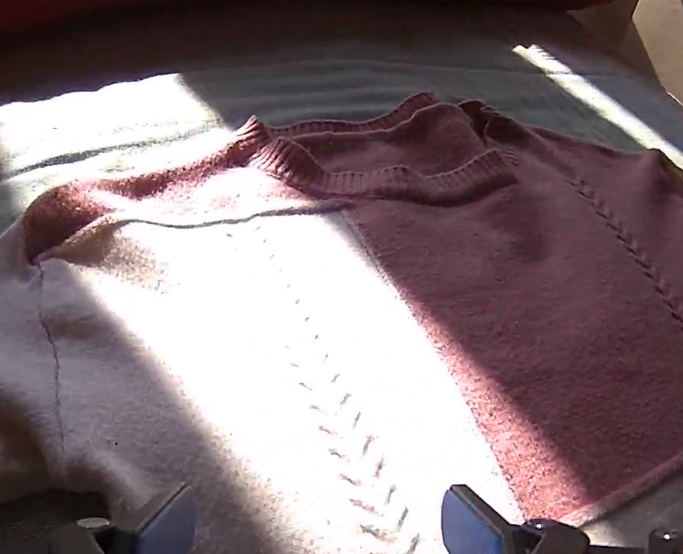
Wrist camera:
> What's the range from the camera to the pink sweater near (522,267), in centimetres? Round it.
32 centimetres, roughly.
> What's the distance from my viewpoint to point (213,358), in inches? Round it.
That's 10 inches.
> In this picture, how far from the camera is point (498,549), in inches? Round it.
4 inches from the camera.
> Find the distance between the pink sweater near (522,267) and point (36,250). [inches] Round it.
Just about 10 inches.
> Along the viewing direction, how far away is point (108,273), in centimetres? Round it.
Close to 27 centimetres.
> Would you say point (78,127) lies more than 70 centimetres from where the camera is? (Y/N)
N
